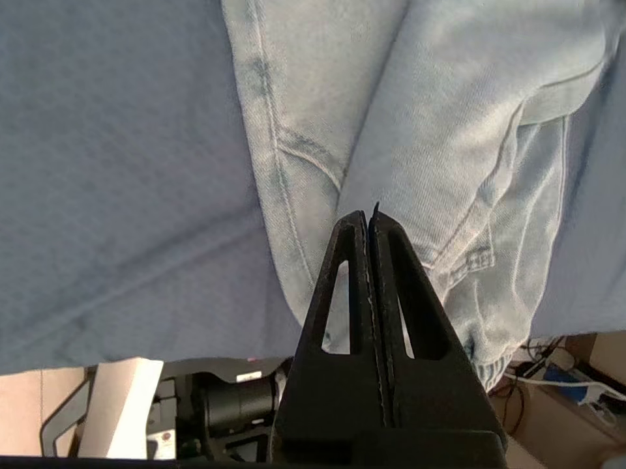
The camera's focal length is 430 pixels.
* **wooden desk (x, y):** No wooden desk in view
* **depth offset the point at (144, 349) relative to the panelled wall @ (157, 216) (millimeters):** Panelled wall not found
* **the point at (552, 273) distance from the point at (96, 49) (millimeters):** 412
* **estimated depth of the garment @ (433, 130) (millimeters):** 236
